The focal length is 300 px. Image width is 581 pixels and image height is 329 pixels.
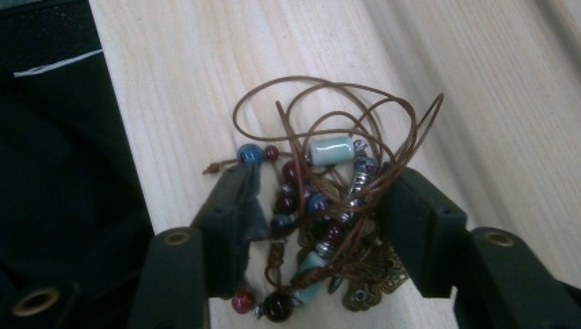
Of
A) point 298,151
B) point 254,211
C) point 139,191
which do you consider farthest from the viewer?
point 139,191

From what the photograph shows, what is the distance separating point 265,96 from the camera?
0.117m

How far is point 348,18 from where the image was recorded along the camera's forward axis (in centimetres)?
12.3

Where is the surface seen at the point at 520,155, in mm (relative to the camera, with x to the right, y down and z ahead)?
(90, -3, 115)

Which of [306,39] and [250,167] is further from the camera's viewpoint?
[306,39]

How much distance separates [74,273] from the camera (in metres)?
0.172

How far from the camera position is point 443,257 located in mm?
67

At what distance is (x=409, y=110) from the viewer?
0.117 metres

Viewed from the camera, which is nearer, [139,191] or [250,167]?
[250,167]

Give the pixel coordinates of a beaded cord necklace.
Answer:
[322,199]

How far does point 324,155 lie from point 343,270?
0.040 metres

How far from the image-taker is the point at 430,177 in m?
0.113

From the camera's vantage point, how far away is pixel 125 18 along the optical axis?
122mm

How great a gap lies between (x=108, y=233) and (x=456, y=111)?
20.8 centimetres

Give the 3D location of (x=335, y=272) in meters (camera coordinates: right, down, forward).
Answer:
(0.015, 0.036, 0.098)

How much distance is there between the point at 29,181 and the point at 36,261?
0.050 meters

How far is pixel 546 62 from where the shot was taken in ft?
0.400

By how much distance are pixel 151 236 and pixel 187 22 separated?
0.137 m
